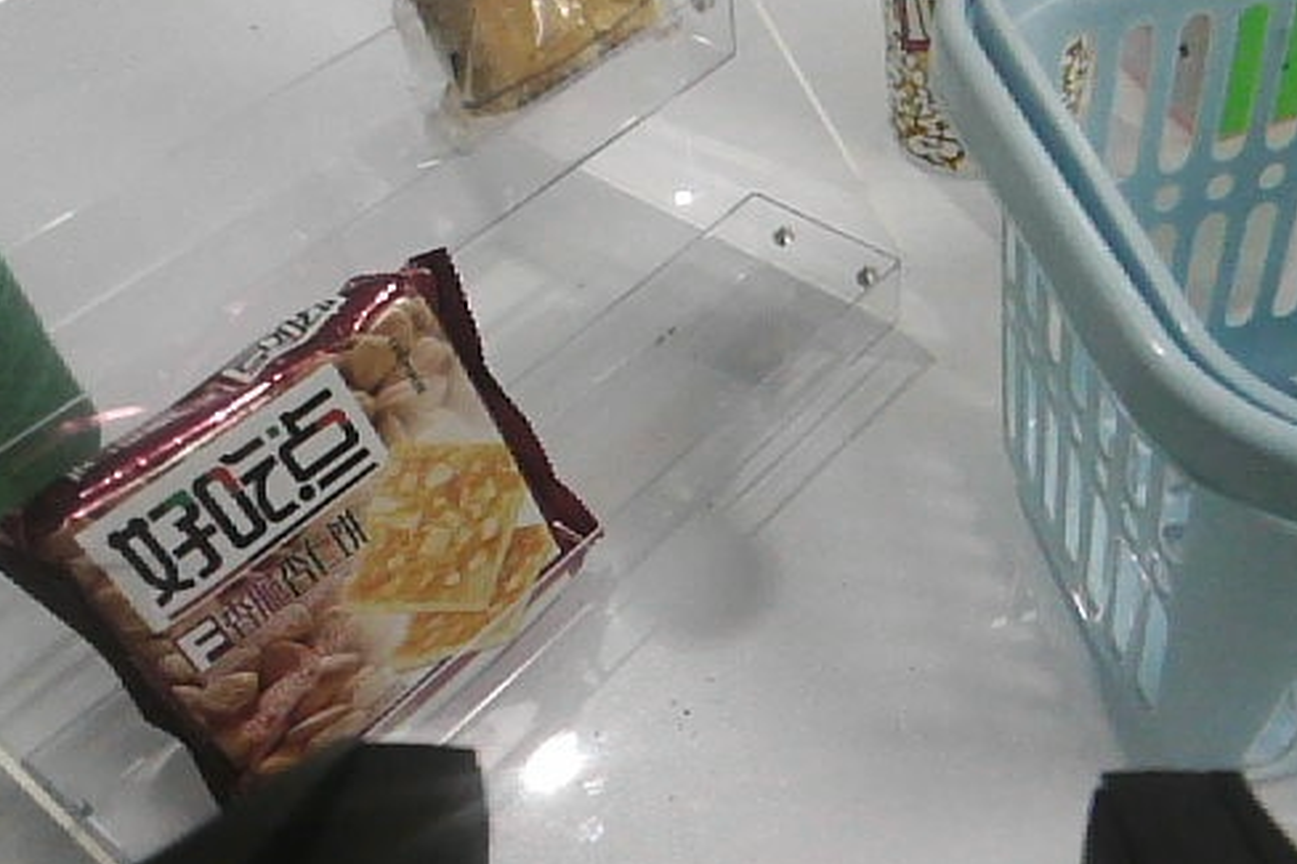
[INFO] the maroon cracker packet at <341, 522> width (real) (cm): 14
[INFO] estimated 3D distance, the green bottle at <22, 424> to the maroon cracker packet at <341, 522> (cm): 8
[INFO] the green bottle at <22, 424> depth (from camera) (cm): 34
